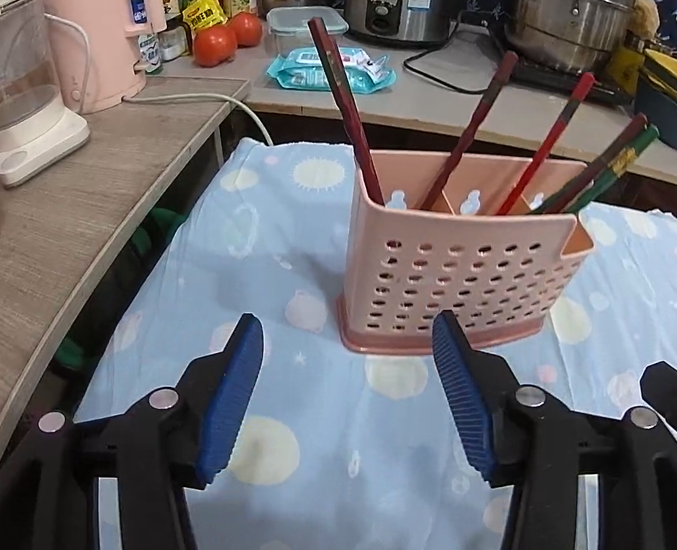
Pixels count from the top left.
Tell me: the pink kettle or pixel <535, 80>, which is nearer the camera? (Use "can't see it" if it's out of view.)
pink kettle
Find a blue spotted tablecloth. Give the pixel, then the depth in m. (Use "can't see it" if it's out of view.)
<278, 495>, 0.238 metres
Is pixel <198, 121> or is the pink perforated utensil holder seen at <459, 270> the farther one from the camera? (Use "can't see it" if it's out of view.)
pixel <198, 121>
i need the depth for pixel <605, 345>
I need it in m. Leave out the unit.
0.319
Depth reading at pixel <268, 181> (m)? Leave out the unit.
0.438
